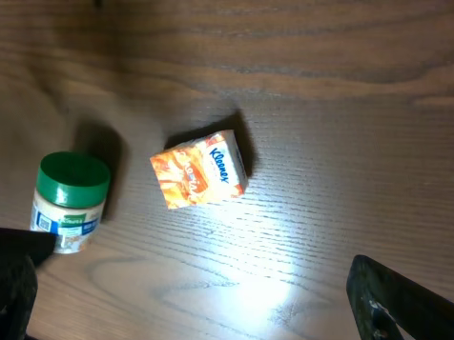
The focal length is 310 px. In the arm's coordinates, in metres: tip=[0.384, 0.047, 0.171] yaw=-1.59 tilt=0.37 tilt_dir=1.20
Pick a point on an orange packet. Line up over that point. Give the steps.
Orange packet: pixel (197, 168)
Going straight down, the gripper lands at: (265, 151)
Error right in the image ≈ -0.048 m
Error up in the image ≈ -0.012 m
Image right, in the arm's axes = (cos(yaw), sin(yaw)) = (cos(-1.59), sin(-1.59)) = (-0.019, -1.000)
Image up, in the arm's axes = (-sin(yaw), cos(yaw)) = (1.000, -0.019)
Move = error right × image right + error up × image up = -0.048 × (-0.019, -1.000) + (-0.012) × (1.000, -0.019) = (-0.011, 0.048) m
Target = tip + move = (0.384, 0.047) + (-0.011, 0.048) = (0.373, 0.095) m
Length of the move = √((-0.011)² + 0.048²) = 0.049 m
Lined up before moving (within 0.02 m)? 0.049 ≥ 0.02, so no
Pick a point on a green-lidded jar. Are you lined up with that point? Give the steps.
Green-lidded jar: pixel (72, 181)
Going straight down, the gripper lands at: (265, 151)
Error right in the image ≈ -0.161 m
Error up in the image ≈ -0.032 m
Image right, in the arm's axes = (cos(yaw), sin(yaw)) = (cos(-1.59), sin(-1.59)) = (-0.019, -1.000)
Image up, in the arm's axes = (-sin(yaw), cos(yaw)) = (1.000, -0.019)
Move = error right × image right + error up × image up = -0.161 × (-0.019, -1.000) + (-0.032) × (1.000, -0.019) = (-0.029, 0.162) m
Target = tip + move = (0.384, 0.047) + (-0.029, 0.162) = (0.355, 0.209) m
Length of the move = √((-0.029)² + 0.162²) = 0.165 m
Lined up (within 0.02 m)? 0.165 ≥ 0.02, so no
